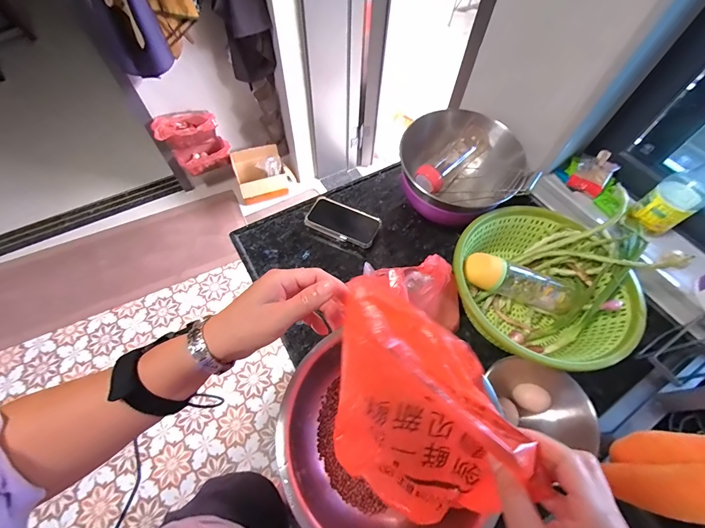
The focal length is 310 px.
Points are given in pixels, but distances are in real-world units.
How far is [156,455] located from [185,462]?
12.2cm

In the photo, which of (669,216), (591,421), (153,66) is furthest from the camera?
(153,66)

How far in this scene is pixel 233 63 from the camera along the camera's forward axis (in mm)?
1414

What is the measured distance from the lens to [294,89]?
1.431 meters

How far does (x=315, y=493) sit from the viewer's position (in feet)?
1.434

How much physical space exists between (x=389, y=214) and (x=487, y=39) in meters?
0.386

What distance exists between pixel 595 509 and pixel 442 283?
32.5cm

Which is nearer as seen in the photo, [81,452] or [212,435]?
[81,452]

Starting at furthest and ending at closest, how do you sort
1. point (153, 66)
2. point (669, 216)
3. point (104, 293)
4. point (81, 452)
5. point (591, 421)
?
point (104, 293) > point (153, 66) > point (669, 216) > point (591, 421) > point (81, 452)

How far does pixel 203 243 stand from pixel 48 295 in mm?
724

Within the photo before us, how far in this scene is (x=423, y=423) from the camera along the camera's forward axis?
0.894ft

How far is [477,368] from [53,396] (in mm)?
384

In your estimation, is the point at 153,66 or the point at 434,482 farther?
the point at 153,66

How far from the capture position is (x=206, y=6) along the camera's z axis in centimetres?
116.8

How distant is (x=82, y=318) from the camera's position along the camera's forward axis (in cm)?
145.3

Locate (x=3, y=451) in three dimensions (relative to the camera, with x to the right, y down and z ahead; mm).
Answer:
(-279, 150, 250)

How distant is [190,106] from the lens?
5.133 ft

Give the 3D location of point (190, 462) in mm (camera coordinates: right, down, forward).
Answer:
(-613, 752, 1187)

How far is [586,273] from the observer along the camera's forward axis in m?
0.568

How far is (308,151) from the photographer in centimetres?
176.0

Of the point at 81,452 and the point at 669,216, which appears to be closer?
the point at 81,452

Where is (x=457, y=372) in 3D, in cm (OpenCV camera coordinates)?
(8.6, 8.9, 25.6)

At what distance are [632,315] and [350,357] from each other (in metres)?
0.494
